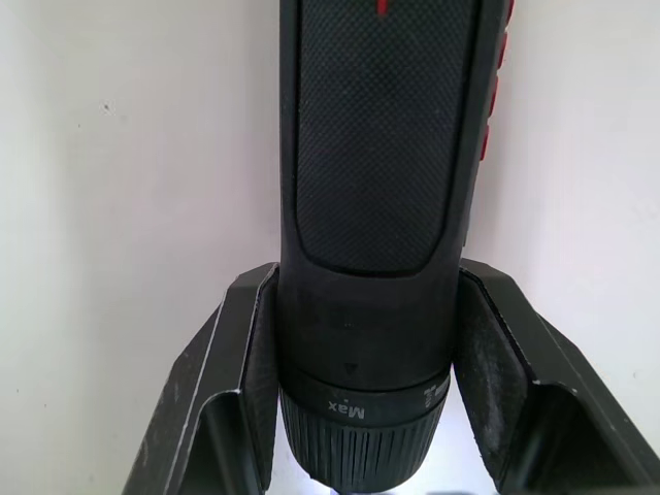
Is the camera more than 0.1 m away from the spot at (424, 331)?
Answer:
No.
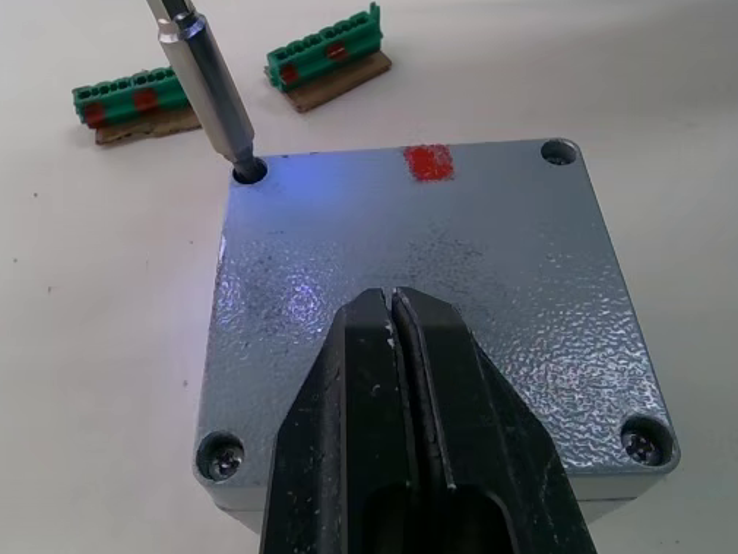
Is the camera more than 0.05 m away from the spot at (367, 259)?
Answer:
Yes.
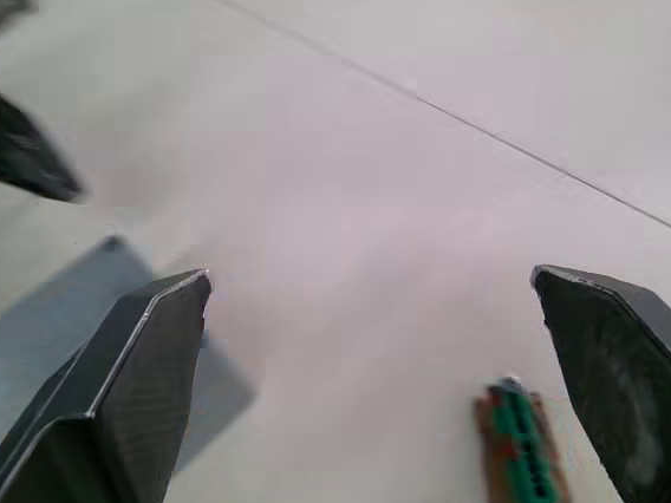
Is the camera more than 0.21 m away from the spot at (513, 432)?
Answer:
No.
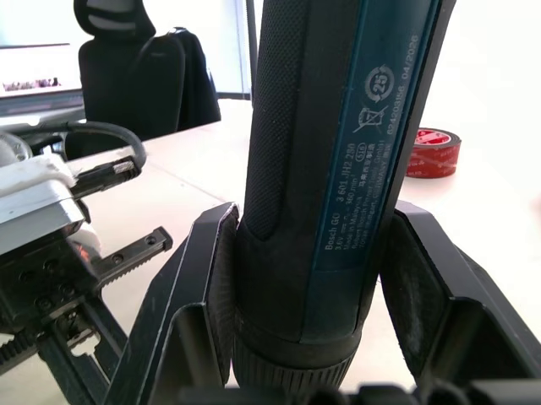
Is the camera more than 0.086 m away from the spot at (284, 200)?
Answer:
No.
